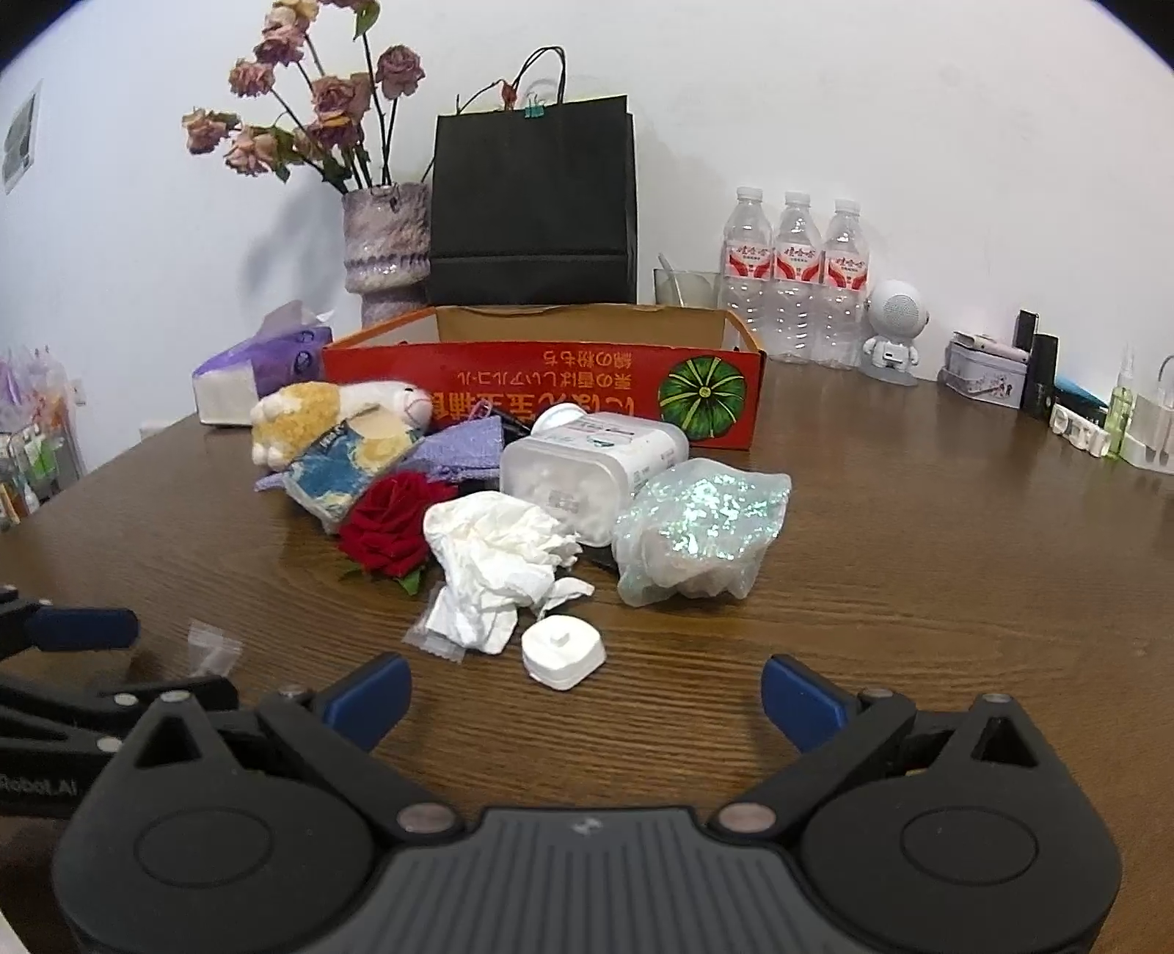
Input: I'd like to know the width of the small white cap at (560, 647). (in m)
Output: It measures about 0.028 m.
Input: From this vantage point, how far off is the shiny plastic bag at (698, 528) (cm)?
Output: Maybe 18.9 cm.
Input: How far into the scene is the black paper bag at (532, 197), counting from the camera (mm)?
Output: That's 554 mm.
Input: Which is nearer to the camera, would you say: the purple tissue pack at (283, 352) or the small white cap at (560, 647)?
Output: It's the small white cap.
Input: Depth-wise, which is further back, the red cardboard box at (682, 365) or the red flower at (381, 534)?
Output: Looks like the red cardboard box.
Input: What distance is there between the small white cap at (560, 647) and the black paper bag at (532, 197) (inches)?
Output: 22.4 in or so.
